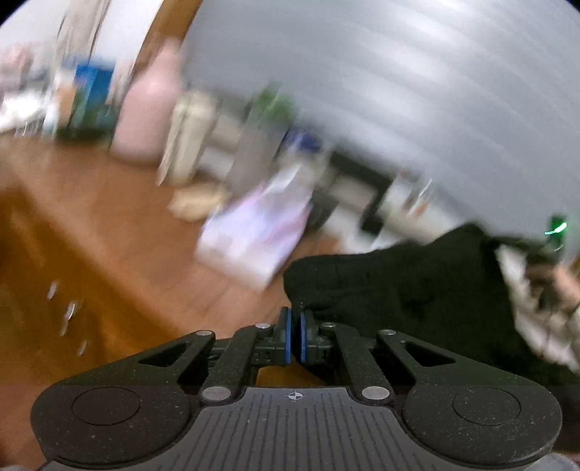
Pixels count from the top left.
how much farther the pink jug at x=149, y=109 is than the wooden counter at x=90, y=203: 0.138 m.
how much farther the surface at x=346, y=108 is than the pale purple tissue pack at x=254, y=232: 0.282 m.
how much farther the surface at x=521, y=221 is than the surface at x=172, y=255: 0.256 m.
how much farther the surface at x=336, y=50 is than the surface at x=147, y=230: 0.234 m.
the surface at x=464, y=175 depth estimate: 0.532 m.
